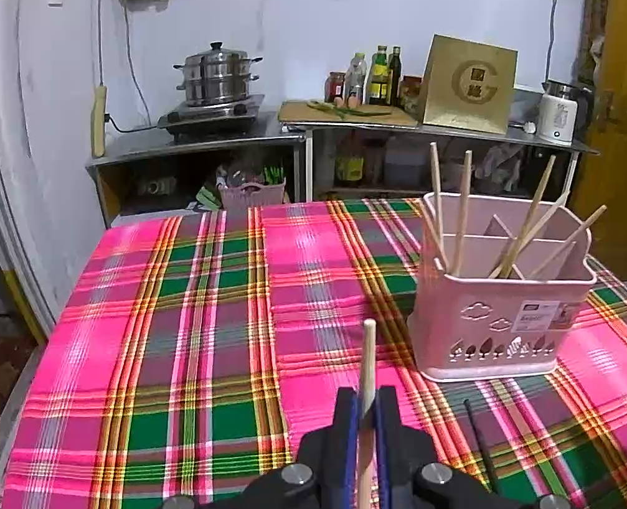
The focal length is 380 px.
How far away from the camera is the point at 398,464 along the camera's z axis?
0.076 m

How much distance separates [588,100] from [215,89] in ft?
4.391

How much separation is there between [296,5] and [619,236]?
1839 mm

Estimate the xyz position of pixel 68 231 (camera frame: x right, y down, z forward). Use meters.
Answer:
(-0.770, -0.094, 1.020)

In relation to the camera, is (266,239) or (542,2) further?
(542,2)

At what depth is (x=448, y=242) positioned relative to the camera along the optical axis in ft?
0.971

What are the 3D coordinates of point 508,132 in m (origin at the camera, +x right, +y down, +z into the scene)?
(0.697, -0.472, 1.232)

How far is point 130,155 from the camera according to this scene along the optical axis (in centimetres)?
111.3

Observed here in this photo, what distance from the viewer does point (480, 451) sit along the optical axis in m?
0.247

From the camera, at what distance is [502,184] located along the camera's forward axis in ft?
5.109

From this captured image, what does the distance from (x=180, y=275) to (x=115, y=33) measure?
1.216m

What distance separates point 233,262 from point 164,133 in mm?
993

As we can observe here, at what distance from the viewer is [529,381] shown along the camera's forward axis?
0.304 meters

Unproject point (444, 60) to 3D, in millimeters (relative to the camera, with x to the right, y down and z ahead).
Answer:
(391, -630, 1057)

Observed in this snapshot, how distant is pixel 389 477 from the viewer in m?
0.073

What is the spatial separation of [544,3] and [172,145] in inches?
66.32

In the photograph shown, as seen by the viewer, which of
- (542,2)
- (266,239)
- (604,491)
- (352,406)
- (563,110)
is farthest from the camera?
(542,2)

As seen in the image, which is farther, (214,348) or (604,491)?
(214,348)

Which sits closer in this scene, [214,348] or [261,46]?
[214,348]

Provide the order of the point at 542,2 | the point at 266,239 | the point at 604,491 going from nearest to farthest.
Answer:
the point at 604,491
the point at 266,239
the point at 542,2

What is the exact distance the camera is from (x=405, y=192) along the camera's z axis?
155.8 centimetres

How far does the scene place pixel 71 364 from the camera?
33.5cm

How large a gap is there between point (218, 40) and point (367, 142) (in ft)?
2.522
